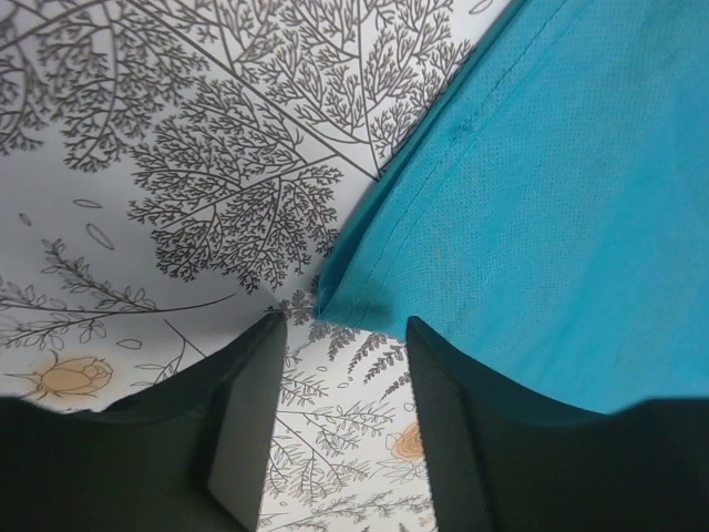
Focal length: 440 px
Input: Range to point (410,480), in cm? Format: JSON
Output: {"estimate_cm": 26.1}
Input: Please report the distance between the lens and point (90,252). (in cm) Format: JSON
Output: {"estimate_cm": 11.4}
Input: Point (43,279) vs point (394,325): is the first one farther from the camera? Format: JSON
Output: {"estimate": false}
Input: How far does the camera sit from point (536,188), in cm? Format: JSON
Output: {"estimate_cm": 15.1}
